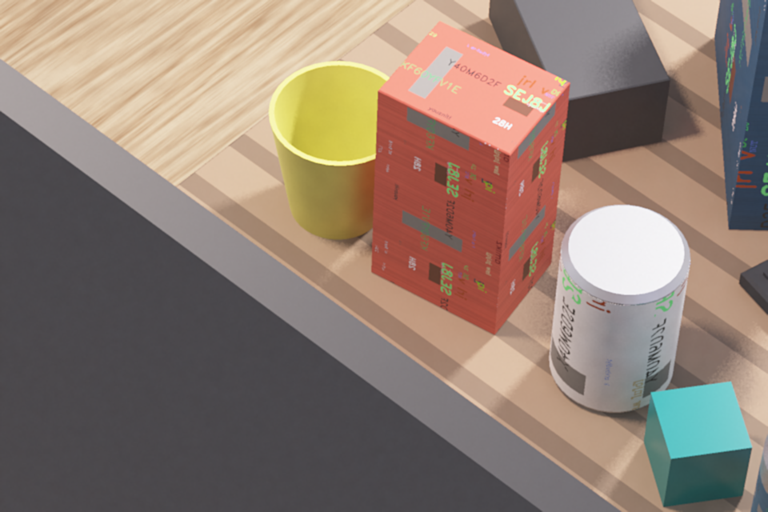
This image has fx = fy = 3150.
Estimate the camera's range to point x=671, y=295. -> 5.9 feet
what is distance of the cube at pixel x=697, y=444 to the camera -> 5.9 feet
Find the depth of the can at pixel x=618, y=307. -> 5.8 feet
